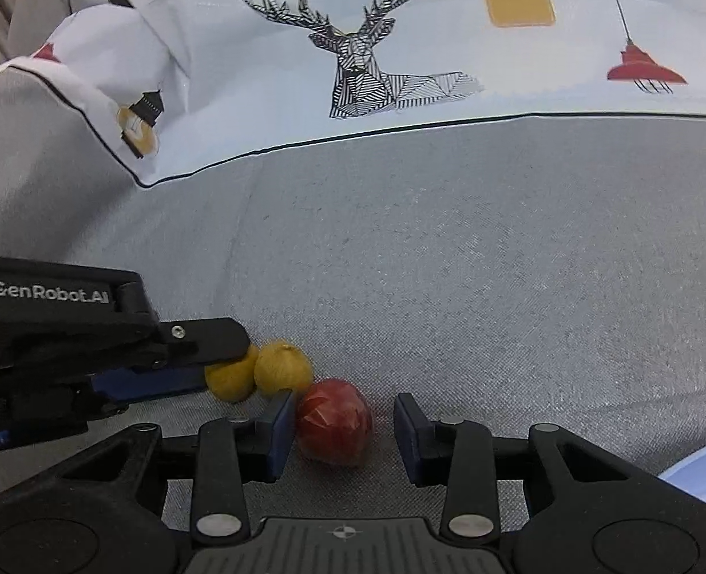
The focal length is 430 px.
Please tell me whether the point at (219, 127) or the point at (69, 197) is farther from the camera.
The point at (219, 127) is the more distant one.
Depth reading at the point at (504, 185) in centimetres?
23.0 cm or so.
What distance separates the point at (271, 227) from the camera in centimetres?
The depth is 25.9 cm.
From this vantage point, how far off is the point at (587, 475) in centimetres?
The depth is 7.1 cm.
